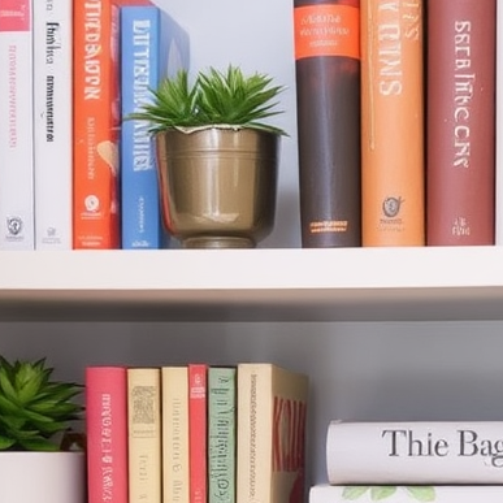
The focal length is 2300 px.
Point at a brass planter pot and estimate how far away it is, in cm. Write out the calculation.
Pixel: (217, 183)
Edges: (173, 129), (261, 239)
Size in pixels = sqrt((261 - 173)^2 + (239 - 129)^2) = 141 px
True size: about 8.2 cm
Depth = focal length * true size / size in pixels = 2300 * 8.2 / 141 = 133.8 cm
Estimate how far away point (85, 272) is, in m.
1.299
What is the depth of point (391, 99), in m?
1.322
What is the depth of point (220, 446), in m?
1.364
